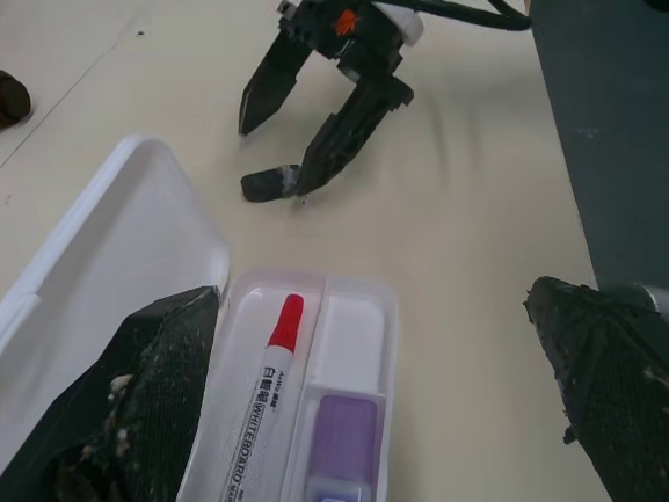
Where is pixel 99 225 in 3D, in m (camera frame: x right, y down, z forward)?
(-0.079, -0.009, 0.153)

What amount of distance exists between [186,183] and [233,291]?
0.06 m

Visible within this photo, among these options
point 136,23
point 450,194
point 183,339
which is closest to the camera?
point 183,339

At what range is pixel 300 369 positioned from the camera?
21.6 centimetres

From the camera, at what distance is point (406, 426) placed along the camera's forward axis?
0.20 meters

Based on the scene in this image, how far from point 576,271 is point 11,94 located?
39.6 centimetres

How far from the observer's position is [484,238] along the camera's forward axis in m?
0.27

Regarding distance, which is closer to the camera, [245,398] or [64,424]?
[64,424]

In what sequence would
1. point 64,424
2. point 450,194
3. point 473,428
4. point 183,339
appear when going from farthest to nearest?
point 450,194, point 473,428, point 183,339, point 64,424

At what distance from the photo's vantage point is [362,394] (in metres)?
0.21

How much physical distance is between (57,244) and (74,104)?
0.883 ft

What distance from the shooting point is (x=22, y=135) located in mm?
329

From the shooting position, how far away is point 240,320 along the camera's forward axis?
0.763ft

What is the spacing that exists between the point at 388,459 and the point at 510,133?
0.24 m

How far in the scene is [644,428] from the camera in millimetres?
64

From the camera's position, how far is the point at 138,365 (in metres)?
0.07

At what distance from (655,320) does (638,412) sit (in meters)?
0.02

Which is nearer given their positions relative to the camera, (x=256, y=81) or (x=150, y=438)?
(x=150, y=438)

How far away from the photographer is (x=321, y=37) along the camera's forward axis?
0.25 meters

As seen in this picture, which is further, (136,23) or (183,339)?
(136,23)

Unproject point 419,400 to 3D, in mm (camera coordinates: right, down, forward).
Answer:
(39, 69, 208)

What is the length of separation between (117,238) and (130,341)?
0.10 m

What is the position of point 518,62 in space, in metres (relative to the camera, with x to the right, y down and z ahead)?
(0.158, -0.163, 0.391)
